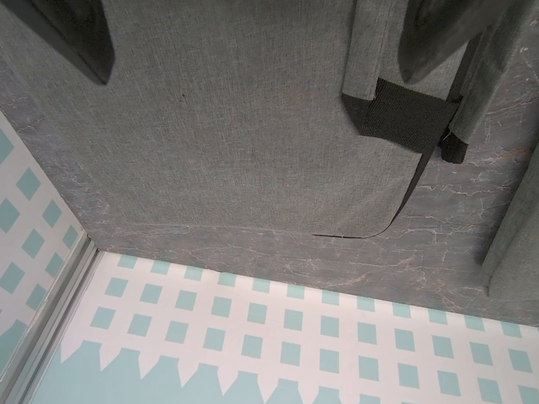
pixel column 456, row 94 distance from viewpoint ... 20 centimetres
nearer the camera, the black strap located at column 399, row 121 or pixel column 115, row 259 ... the black strap located at column 399, row 121
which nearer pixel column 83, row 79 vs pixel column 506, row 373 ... pixel column 83, row 79
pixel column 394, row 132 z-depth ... 21 centimetres
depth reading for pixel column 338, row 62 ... 19 centimetres
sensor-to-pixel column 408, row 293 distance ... 46 centimetres
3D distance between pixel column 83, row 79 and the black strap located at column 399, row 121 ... 23 centimetres
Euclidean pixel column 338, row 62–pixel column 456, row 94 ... 8 centimetres
